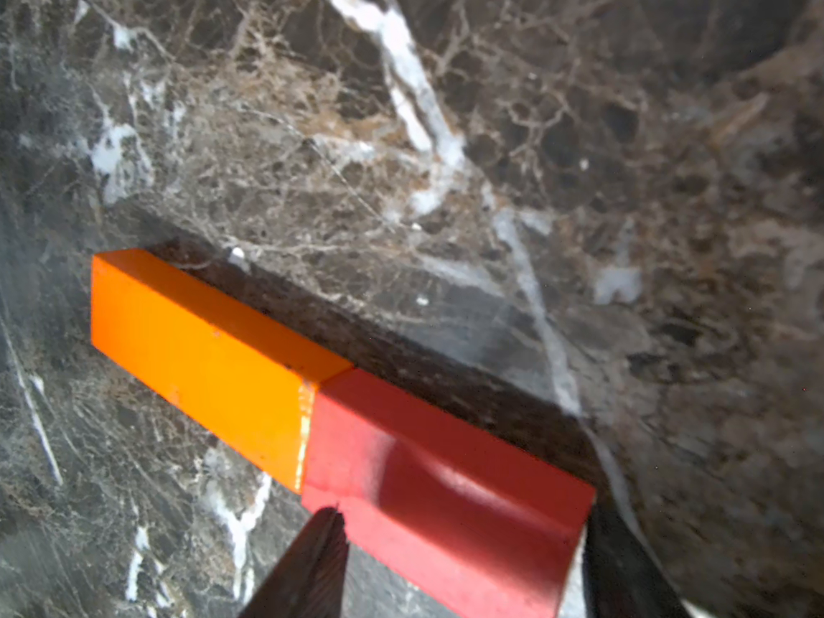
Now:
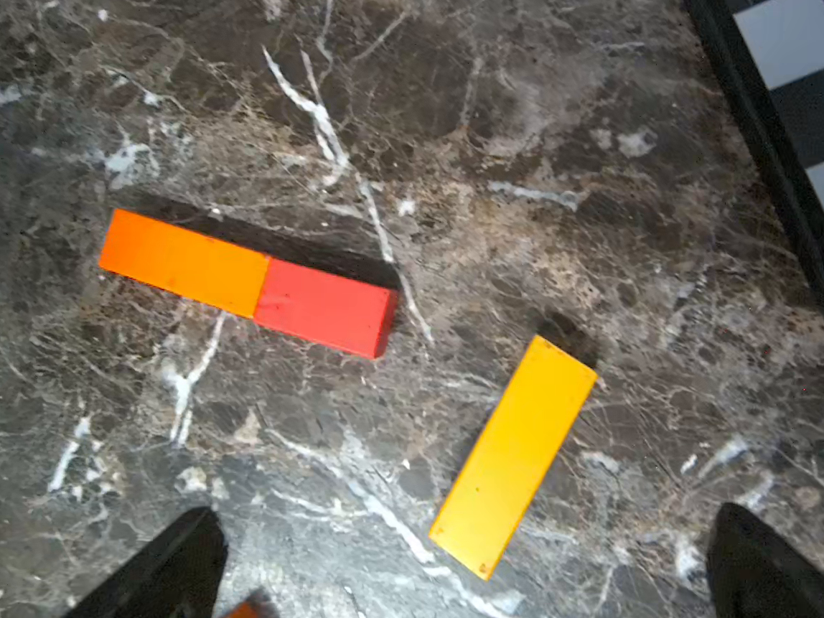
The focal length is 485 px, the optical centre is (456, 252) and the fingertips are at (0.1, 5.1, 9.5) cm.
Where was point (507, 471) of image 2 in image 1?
out of view
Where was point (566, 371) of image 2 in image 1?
out of view
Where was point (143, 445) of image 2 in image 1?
[206, 590]
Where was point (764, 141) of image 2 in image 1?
out of view
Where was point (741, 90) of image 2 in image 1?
out of view
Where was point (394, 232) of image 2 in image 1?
[583, 341]
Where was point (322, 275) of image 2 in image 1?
[424, 424]
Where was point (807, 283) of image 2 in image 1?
out of view
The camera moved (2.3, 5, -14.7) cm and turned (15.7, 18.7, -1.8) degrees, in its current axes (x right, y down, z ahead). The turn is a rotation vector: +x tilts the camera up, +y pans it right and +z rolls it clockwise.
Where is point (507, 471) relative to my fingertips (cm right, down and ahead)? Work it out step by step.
In image 1: out of view, so can't triangulate
Estimated depth ≈ 19.9 cm
Right of the camera ≈ 2.1 cm
Down from the camera ≈ 8.4 cm
From the fingertips = (right, down, depth) − fingertips = (2.1, 8.4, 19.9) − (0.1, 5.1, 9.5) = (2.0, 3.3, 10.4) cm
Would the fingertips close on that exact spot? no
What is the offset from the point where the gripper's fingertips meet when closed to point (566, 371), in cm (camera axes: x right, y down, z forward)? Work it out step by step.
In image 1: out of view, so can't triangulate
Estimated depth ≈ 20.0 cm
Right of the camera ≈ 4.6 cm
Down from the camera ≈ 4.6 cm
From the fingertips = (right, down, depth) − fingertips = (4.6, 4.6, 20.0) − (0.1, 5.1, 9.5) = (4.5, -0.5, 10.5) cm
Would the fingertips close on that exact spot? no
